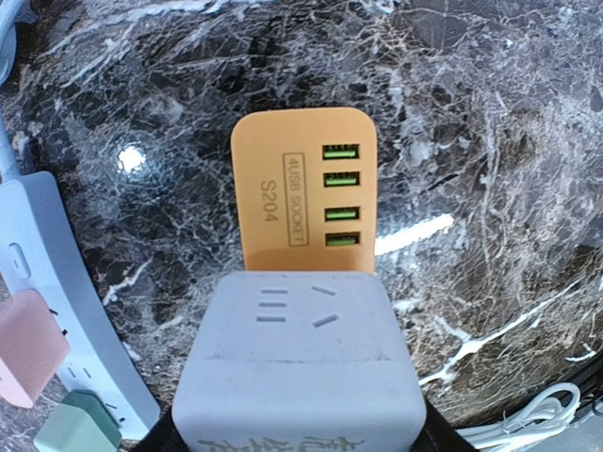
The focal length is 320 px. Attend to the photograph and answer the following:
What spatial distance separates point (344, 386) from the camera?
6.1 centimetres

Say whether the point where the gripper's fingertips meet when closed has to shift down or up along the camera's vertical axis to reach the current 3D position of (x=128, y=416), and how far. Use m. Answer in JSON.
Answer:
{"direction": "down", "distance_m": 0.060}

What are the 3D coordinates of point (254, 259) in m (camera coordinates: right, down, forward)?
(-0.014, 0.011, 0.114)

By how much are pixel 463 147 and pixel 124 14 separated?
0.549 ft

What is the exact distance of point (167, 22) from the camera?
0.368 ft

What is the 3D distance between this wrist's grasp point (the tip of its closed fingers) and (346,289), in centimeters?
3.8

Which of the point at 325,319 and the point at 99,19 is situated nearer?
the point at 325,319

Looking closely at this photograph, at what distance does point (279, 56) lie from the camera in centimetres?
12.0

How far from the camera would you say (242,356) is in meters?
0.069

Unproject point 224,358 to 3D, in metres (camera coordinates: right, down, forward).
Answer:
(-0.016, 0.030, 0.069)

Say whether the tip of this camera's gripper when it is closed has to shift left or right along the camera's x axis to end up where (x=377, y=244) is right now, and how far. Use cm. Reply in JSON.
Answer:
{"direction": "right", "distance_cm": 3.7}

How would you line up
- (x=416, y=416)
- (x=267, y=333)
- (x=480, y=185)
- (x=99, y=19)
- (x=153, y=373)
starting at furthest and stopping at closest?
(x=153, y=373) → (x=480, y=185) → (x=99, y=19) → (x=267, y=333) → (x=416, y=416)

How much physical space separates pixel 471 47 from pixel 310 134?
0.097 metres

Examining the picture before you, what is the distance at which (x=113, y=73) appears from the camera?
0.388ft

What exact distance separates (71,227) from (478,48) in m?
0.221

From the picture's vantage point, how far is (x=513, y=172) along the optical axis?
0.140m

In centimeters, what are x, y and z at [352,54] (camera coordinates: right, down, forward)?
(2.5, -7.2, 12.1)

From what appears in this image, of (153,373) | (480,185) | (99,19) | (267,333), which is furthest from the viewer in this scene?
(153,373)

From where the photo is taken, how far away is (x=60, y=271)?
12.5 centimetres

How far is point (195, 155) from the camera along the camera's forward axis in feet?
0.437

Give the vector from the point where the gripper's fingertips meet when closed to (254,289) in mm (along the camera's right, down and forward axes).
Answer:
(-14, -36, 2)

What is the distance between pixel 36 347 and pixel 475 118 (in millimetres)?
233

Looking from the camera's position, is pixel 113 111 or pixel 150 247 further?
pixel 150 247

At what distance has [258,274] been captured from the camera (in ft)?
0.335

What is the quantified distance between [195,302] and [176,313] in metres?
0.014

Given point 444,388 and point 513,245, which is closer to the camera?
point 513,245

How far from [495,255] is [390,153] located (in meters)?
0.087
